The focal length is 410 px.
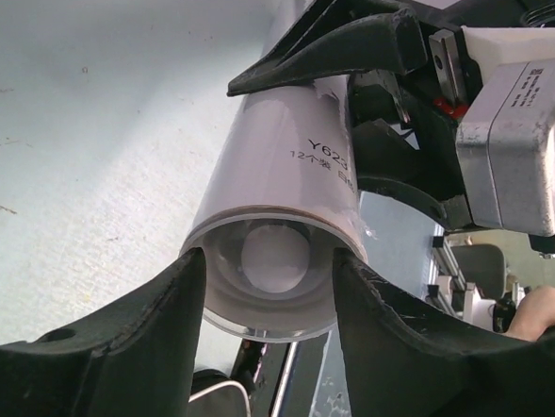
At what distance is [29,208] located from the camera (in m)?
0.237

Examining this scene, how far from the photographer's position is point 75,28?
264mm

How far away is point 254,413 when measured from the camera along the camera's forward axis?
398mm

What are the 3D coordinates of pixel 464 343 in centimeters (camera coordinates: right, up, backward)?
(2.9, -2.1, -6.2)

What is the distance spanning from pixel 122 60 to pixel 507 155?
27.0cm

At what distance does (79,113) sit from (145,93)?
0.191ft

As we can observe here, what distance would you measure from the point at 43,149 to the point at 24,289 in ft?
0.276

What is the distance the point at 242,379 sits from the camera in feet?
1.220

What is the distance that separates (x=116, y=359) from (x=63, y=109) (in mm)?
239

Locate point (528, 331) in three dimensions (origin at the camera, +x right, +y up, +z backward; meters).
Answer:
(0.553, -0.271, -0.894)

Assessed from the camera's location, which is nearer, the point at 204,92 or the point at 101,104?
the point at 101,104

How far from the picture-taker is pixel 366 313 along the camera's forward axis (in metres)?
0.094

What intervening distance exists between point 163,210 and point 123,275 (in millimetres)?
59

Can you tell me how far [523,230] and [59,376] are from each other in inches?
5.10

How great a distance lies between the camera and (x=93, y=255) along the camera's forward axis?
0.882 ft

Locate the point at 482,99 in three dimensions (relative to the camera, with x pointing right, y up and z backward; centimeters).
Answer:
(6.1, 3.3, -12.1)

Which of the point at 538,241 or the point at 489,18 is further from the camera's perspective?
the point at 489,18

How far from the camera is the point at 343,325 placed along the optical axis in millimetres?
120

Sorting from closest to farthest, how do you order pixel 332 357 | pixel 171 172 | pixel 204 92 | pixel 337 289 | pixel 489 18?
pixel 337 289, pixel 489 18, pixel 171 172, pixel 204 92, pixel 332 357

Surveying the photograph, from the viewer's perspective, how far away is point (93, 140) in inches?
10.71

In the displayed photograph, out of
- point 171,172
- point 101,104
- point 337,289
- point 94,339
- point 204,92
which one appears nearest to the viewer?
point 94,339

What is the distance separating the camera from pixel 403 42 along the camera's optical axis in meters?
0.145

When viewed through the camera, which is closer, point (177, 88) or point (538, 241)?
point (538, 241)
